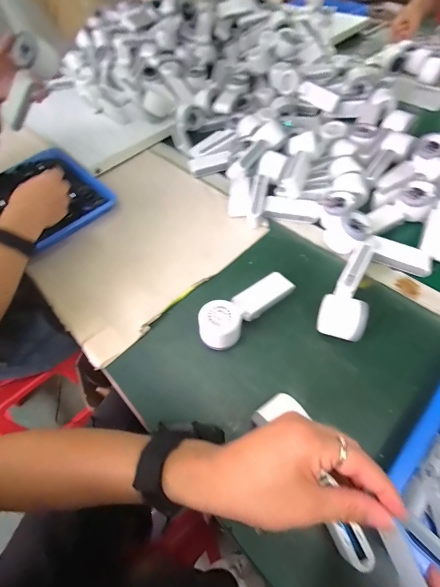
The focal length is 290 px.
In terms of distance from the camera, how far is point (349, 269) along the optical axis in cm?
45.1

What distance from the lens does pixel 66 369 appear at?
84.0cm

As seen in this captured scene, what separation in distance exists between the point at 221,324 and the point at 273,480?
8.72 inches

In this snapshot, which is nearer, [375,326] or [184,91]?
[375,326]

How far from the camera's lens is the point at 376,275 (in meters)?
0.482

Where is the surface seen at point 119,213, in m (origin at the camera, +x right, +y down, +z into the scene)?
(-0.229, -0.181, 0.669)

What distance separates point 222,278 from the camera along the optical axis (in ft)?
1.732

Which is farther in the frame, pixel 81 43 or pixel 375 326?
pixel 81 43

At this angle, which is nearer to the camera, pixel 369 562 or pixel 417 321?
pixel 369 562

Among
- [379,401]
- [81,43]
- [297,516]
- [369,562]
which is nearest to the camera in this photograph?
[297,516]

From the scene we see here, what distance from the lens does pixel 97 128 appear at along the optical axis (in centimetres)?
94.8

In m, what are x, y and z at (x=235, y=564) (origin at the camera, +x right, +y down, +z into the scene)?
(0.026, 0.466, 0.509)

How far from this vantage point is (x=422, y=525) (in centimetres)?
30.6

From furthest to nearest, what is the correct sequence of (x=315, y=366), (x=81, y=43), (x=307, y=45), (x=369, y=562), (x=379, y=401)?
(x=81, y=43) → (x=307, y=45) → (x=315, y=366) → (x=379, y=401) → (x=369, y=562)

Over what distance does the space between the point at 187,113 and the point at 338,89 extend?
407 millimetres

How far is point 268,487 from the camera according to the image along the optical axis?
212mm

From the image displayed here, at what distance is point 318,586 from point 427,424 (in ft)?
0.669

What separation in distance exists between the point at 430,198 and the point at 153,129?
0.759 meters

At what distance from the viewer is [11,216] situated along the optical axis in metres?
0.453

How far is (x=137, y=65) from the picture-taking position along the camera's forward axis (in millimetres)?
938

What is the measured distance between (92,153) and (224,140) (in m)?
0.546

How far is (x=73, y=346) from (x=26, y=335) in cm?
11.9

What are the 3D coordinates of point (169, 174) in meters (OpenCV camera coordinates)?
(-0.116, -0.273, 0.673)
